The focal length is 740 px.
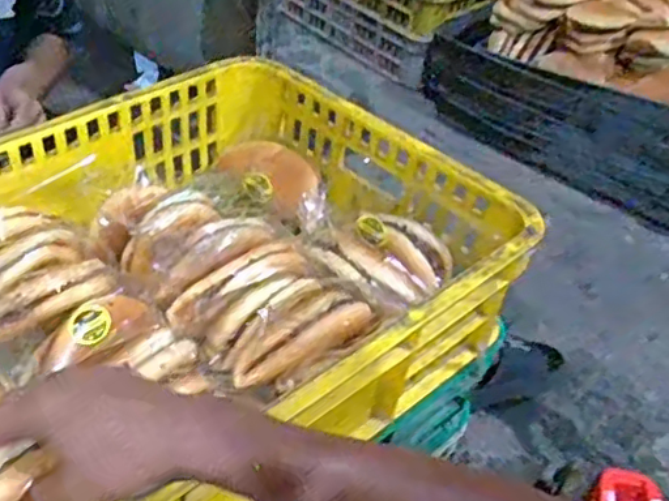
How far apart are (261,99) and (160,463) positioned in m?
0.56

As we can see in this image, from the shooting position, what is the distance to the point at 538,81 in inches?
67.84

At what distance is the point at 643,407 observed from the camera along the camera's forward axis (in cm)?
119.5

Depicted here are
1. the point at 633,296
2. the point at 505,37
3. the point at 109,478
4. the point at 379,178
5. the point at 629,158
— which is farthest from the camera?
the point at 505,37

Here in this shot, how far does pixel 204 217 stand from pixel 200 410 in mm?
334

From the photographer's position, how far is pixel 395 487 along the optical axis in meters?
0.40

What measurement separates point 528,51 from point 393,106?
387 millimetres

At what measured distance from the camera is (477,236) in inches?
28.55

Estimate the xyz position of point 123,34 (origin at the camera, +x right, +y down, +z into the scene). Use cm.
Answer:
(-55.0, -55.7, 193.3)

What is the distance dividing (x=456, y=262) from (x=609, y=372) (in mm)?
600

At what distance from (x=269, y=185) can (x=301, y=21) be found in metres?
1.53

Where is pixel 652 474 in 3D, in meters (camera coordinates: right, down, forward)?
(0.482, 0.344, 1.162)

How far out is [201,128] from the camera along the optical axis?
873 mm

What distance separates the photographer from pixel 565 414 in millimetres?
1176

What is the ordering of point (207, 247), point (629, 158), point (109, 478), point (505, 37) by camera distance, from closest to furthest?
point (109, 478) → point (207, 247) → point (629, 158) → point (505, 37)

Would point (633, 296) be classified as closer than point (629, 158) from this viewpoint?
Yes

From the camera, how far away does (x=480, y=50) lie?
72.70 inches

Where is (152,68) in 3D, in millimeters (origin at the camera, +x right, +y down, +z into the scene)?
(-475, -468, 1927)

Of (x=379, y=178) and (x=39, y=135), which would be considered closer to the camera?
(x=39, y=135)

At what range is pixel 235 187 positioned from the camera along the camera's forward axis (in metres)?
0.86

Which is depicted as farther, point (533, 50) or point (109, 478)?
point (533, 50)

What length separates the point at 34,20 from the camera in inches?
41.10

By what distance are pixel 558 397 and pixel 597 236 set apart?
1.374 feet
